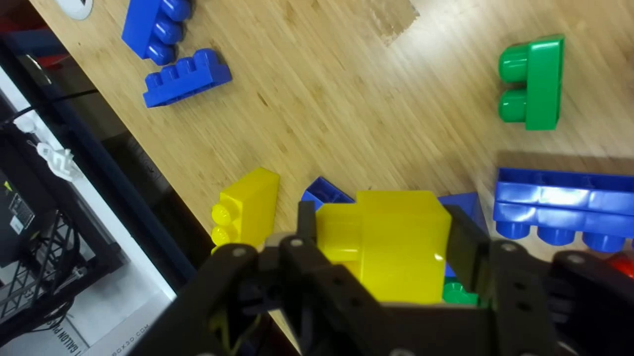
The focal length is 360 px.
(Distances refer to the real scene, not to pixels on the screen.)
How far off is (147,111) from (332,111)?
11.97 inches

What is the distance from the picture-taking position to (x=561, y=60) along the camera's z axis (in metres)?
0.253

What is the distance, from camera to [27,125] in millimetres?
622

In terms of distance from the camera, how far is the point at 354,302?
0.088 metres

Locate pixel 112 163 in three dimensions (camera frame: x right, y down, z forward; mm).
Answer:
(-385, -30, 681)

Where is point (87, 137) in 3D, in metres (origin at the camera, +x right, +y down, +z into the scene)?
(-0.425, -0.077, 0.672)

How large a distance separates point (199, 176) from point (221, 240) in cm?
16.4

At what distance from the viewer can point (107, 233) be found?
0.682m

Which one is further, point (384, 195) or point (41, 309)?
point (41, 309)

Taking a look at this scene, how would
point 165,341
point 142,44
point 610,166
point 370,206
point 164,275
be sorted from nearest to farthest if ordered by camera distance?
1. point 165,341
2. point 370,206
3. point 610,166
4. point 142,44
5. point 164,275

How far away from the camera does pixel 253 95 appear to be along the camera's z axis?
1.397 feet

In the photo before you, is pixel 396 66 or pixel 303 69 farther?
pixel 303 69

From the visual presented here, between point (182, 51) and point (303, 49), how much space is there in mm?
171

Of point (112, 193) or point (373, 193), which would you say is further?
point (112, 193)

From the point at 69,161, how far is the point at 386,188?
1.863 feet

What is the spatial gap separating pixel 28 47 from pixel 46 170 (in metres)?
0.217

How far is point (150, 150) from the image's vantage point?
578mm

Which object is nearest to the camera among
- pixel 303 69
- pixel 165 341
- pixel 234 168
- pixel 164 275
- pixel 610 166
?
pixel 165 341

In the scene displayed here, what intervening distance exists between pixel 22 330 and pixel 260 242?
0.393 m

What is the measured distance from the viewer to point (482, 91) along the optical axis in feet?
1.006

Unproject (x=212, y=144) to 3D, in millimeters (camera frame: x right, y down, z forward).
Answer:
(-146, -49, 502)

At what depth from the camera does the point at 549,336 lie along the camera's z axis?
0.076 m

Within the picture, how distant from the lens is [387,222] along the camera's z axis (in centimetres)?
14.7
